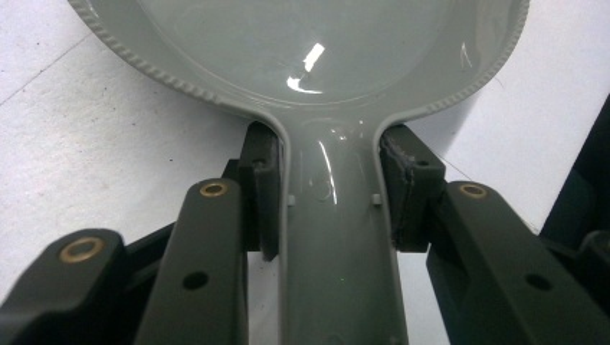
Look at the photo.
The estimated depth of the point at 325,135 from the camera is 10.0 cm.
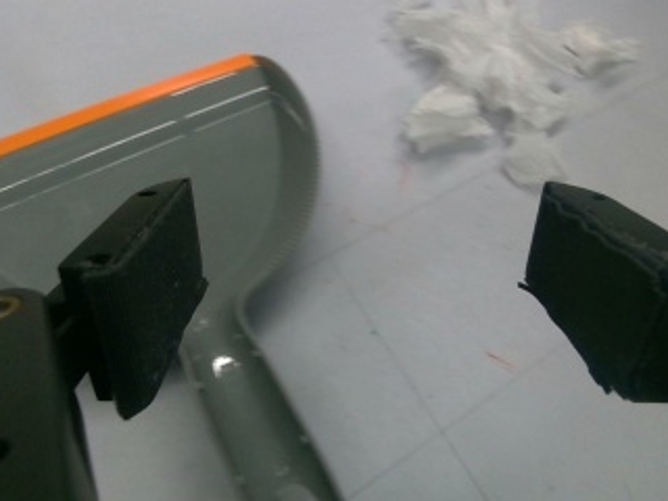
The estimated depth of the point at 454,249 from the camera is 22.1 cm.
